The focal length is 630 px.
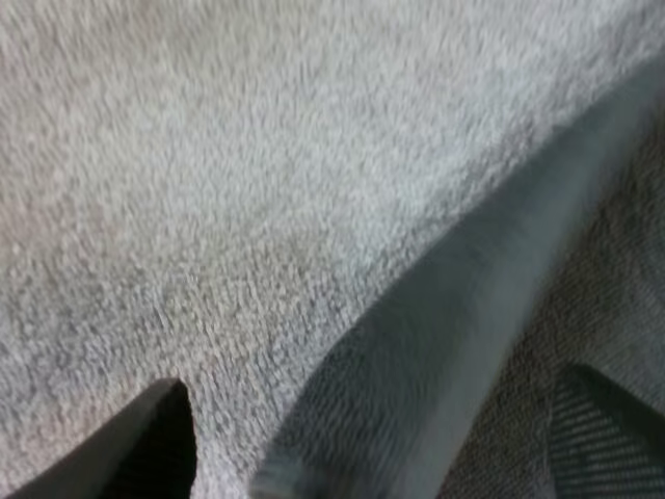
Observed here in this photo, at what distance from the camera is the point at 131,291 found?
17.4cm

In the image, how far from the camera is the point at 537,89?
19.9 centimetres

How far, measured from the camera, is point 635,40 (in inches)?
8.12

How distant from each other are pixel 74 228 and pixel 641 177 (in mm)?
175

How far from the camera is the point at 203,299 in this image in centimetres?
17.9

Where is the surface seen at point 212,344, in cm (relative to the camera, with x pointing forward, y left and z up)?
(18.0, 3.8, -2.4)

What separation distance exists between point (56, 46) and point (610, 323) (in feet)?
0.608

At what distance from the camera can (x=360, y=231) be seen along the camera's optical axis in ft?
0.618

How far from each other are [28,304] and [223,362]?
0.054 meters

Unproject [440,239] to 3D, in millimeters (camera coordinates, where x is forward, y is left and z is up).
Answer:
(180, -26, 6)

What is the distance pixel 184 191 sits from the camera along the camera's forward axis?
0.176m

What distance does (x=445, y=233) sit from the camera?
0.599ft

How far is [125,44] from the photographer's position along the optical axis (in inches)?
6.72

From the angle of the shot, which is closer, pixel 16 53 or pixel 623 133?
pixel 16 53

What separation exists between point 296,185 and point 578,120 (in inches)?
3.67

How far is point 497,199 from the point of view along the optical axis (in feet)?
0.570

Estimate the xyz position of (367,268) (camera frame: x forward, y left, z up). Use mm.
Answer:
(190, -6, -2)

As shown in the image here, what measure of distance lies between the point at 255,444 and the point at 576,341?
0.107 m

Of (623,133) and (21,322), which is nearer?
(21,322)

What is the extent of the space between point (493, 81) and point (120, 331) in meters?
0.132
